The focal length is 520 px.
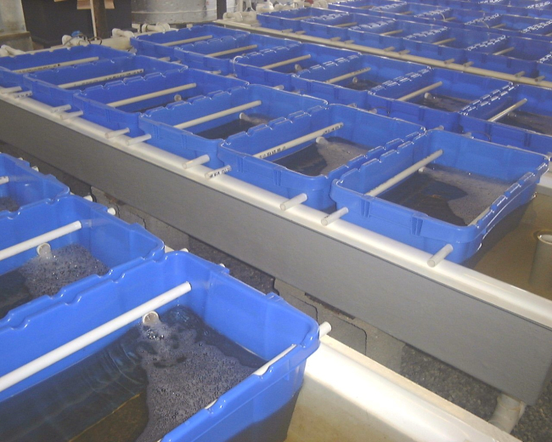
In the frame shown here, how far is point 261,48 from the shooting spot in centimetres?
307

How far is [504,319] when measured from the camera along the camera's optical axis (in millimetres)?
1141

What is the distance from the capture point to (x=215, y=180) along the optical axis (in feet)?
5.22

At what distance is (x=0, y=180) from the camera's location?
1.46 m

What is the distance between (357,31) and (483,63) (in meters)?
0.80

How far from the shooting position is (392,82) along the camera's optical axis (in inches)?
87.0

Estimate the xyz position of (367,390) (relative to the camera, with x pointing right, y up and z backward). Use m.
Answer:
(0.16, -0.29, -0.89)

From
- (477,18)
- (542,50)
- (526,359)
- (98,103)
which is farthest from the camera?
(477,18)

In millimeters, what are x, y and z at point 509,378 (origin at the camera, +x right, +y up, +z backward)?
(553, -372, -1226)

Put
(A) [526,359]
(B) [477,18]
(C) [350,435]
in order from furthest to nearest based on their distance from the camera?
1. (B) [477,18]
2. (A) [526,359]
3. (C) [350,435]

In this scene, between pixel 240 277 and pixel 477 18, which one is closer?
pixel 240 277

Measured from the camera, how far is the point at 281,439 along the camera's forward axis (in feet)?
3.40

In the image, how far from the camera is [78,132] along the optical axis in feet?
6.44

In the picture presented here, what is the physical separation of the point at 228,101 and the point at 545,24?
8.66ft

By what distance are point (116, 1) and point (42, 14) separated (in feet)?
2.10

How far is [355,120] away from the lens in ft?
6.27

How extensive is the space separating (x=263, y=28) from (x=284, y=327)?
113 inches

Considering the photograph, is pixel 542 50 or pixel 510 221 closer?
pixel 510 221

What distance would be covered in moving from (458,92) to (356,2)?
2126 millimetres

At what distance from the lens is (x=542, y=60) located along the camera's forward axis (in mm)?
2627

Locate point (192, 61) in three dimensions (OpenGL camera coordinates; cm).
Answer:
(-41, 79, -256)

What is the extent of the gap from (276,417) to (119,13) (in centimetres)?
453

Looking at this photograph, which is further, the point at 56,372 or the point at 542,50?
the point at 542,50
